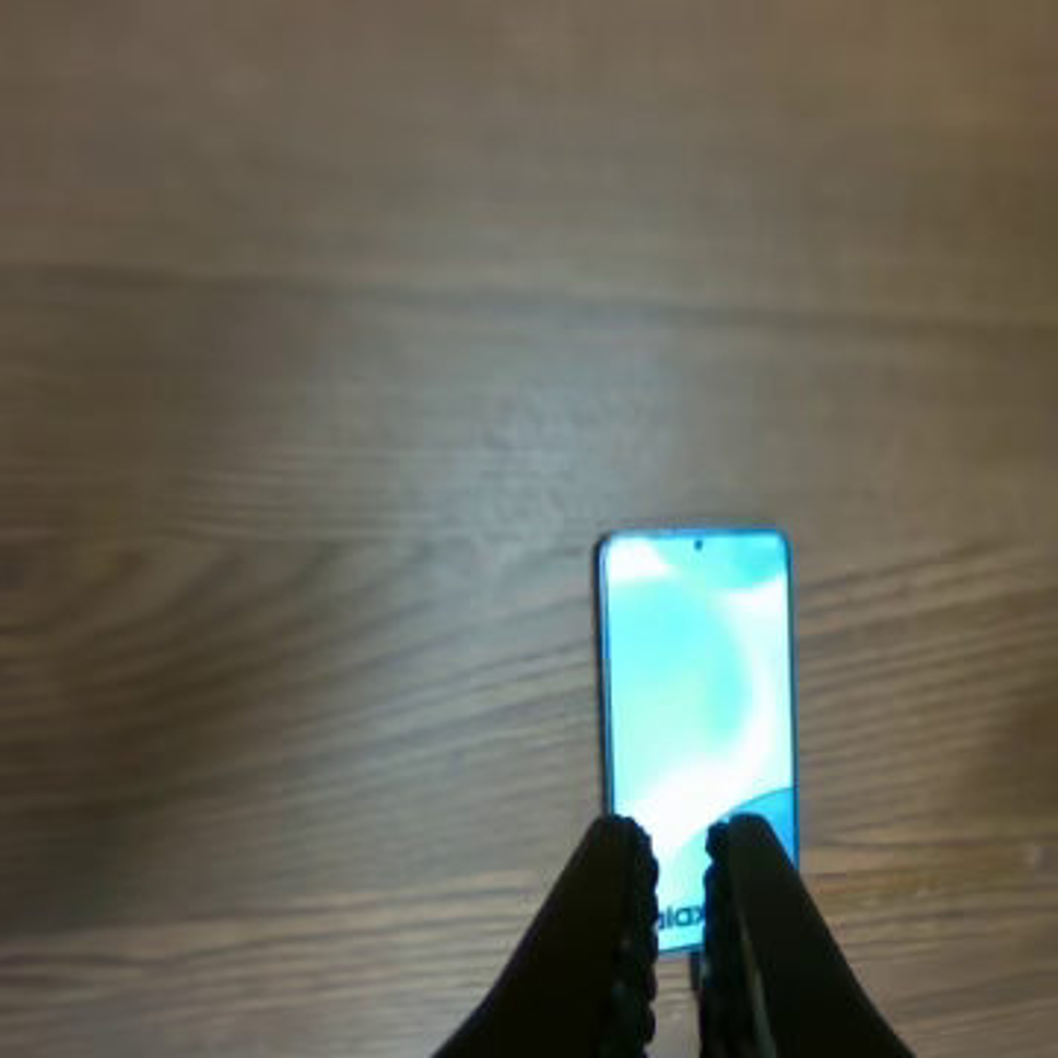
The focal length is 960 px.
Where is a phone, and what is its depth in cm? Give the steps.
Position in the image: (695, 583)
Edge pixels: (607, 742), (794, 735)
Span in pixels = √((794 - 607)² + (742 - 735)²) = 187 px
Actual span ≈ 7.5 cm
Depth = focal length · actual span / span in pixels = 960 · 7.5 / 187 = 38.5 cm
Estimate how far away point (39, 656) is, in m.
0.297
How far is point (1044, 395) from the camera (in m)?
0.417
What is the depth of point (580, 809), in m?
0.353
